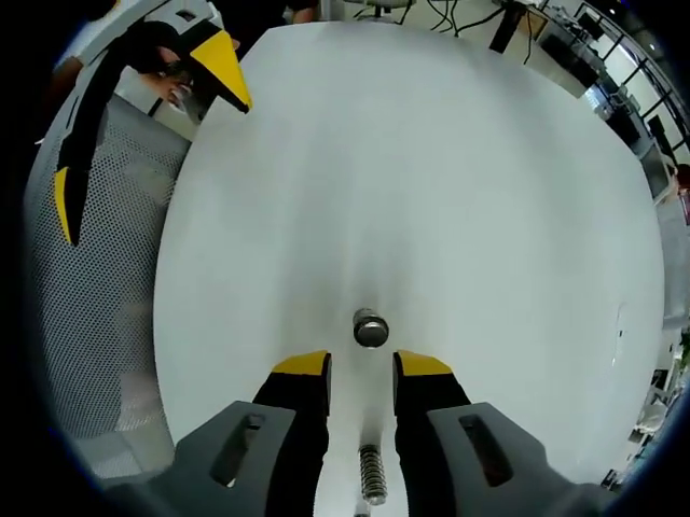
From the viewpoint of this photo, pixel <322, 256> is 0.154 m away.
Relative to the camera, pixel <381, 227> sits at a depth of 0.158 m.
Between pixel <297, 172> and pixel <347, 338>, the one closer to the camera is pixel <347, 338>.
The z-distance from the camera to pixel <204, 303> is 0.147 m.
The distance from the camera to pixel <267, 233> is 0.157 m.
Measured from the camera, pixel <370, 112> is 0.180 m away.
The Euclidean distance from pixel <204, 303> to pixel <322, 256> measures 0.101 m.
